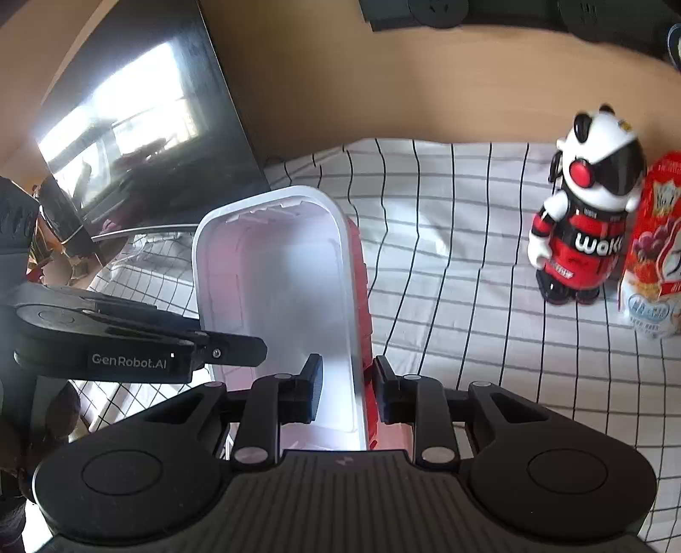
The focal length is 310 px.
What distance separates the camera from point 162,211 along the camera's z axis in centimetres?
51.8

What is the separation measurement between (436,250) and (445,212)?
0.052 meters

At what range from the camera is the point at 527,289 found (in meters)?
0.374

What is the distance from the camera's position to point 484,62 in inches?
10.41

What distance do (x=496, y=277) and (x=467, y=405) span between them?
0.356m

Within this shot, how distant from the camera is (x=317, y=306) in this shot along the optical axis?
0.519 ft

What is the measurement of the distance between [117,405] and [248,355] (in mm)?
442

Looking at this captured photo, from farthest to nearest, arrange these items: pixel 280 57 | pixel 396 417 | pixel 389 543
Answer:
pixel 280 57, pixel 396 417, pixel 389 543

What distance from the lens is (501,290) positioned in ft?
1.260

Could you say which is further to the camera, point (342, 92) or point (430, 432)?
point (342, 92)

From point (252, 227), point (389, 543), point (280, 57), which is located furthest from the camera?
point (280, 57)

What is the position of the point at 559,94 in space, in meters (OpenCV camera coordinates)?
(0.238, -0.217, 0.250)

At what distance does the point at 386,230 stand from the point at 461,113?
19.0 cm

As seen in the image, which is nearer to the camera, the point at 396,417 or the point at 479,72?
the point at 396,417

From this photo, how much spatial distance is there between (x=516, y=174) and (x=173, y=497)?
447 millimetres

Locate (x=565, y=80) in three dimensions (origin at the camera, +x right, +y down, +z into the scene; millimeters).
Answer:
(241, -229, 233)

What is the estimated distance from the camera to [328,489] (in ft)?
0.158

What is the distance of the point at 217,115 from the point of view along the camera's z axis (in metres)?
0.321

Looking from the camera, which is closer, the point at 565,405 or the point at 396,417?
the point at 396,417

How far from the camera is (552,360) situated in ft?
1.008

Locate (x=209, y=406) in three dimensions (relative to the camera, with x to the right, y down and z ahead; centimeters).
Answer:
(-3.5, 3.0, 7.2)

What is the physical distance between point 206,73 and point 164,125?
0.432 feet

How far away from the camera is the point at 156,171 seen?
0.442 m
